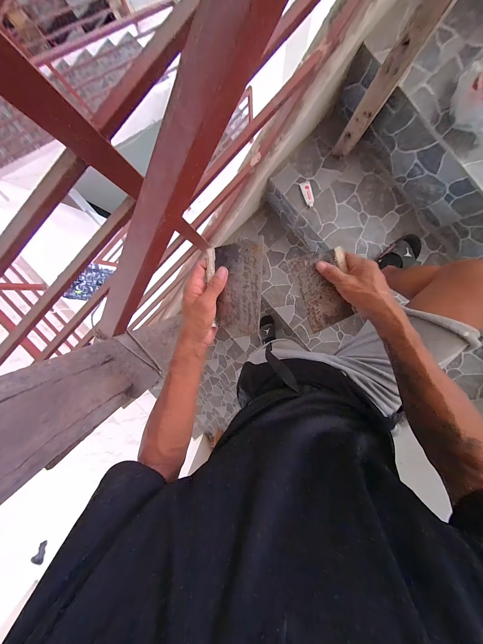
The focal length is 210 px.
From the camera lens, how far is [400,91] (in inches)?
22.40

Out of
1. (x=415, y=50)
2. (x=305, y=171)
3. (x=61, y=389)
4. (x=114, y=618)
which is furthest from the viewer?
(x=305, y=171)

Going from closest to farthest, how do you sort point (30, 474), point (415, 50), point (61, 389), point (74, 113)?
point (30, 474) < point (74, 113) < point (61, 389) < point (415, 50)

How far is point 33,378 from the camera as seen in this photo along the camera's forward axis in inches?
12.94

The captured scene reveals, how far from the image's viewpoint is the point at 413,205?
30.10 inches

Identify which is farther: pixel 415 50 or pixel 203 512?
pixel 415 50

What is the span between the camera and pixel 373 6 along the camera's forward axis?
0.504 metres

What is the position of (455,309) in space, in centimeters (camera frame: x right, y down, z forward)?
(38.2, -2.2, 38.1)

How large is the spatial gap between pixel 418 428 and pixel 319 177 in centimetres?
85.6

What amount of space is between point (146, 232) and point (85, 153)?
0.524ft

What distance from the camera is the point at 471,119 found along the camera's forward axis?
521 millimetres

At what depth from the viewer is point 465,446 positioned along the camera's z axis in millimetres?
266

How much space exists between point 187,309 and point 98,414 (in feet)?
0.832

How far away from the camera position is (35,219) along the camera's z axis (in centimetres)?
36.3

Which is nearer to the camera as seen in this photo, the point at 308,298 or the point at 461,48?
the point at 308,298

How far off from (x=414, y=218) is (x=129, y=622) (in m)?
1.147

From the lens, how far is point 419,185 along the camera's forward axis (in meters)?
0.705

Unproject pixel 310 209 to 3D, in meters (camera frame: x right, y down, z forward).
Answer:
(0.262, -0.430, 0.814)

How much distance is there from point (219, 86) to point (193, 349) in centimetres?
31.4

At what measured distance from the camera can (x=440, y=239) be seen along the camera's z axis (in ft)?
2.545

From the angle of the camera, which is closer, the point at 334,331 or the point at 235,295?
the point at 235,295

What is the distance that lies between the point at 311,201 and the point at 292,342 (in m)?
0.538

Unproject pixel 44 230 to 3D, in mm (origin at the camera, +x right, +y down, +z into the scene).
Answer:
(-1839, -852, 1992)
